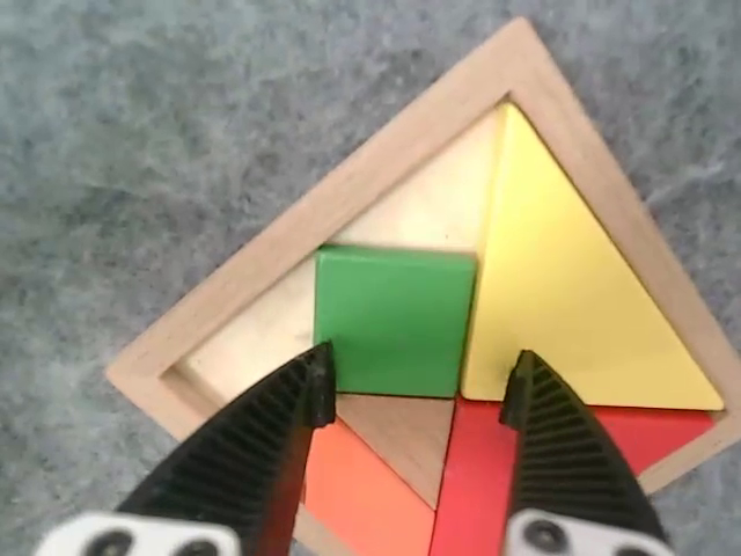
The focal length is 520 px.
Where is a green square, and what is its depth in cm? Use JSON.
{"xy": [396, 321], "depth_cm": 12.7}
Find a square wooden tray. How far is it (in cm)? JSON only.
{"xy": [349, 197], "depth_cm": 11.8}
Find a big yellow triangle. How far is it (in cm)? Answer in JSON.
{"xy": [567, 301], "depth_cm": 12.7}
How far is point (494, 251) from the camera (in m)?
0.123
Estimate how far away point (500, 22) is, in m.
0.115
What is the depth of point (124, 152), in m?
0.123
